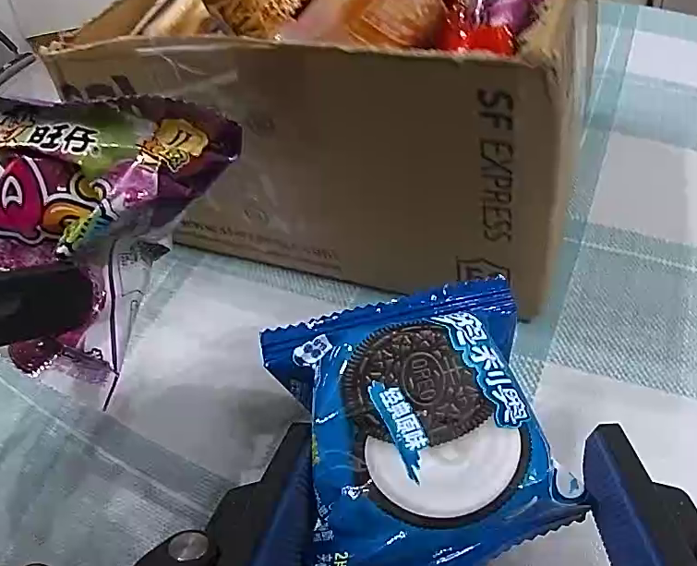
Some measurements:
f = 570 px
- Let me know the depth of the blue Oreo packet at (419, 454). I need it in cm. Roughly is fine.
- approximately 10 cm
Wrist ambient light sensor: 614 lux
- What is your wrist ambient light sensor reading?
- My wrist ambient light sensor reads 614 lux.
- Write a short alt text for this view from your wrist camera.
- A gripper's jaws sit on either side of a packaged snack on a checked cloth, with another snack packet and a filled box nearby.
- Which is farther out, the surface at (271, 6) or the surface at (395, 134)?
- the surface at (271, 6)
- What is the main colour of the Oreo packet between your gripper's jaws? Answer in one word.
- Blue
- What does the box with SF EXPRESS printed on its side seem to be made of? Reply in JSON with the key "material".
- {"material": "cardboard"}
